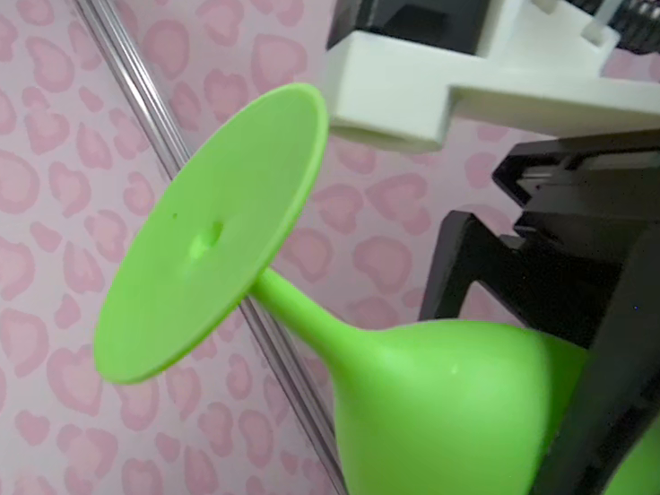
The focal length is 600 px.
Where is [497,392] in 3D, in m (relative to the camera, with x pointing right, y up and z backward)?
(0.038, -0.034, -0.163)

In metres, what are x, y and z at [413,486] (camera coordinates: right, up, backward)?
(0.019, -0.057, -0.161)

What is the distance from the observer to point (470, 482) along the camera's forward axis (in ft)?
0.519

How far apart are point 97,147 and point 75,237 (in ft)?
0.427

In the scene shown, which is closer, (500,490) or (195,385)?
(500,490)

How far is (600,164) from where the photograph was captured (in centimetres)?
18.9

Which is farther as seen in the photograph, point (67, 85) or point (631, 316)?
point (67, 85)

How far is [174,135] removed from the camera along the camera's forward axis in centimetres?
80.3

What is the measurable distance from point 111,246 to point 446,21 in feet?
1.973

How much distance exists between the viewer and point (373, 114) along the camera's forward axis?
156 mm

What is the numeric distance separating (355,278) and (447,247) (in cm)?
59.5

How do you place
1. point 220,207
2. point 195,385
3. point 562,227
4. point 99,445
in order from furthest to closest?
point 195,385 → point 99,445 → point 562,227 → point 220,207

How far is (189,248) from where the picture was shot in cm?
14.1

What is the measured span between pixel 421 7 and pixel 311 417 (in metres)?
0.780

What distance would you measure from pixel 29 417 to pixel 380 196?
18.59 inches

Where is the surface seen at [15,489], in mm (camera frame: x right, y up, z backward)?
(-287, -210, -493)

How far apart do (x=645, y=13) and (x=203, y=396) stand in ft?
2.100

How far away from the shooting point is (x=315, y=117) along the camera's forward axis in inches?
4.94

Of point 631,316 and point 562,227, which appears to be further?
point 562,227

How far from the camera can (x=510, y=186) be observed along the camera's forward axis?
0.791 feet

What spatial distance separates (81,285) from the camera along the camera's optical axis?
2.069 feet

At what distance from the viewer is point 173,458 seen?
0.662 metres

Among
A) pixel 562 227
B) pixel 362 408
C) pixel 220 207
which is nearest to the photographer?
pixel 220 207
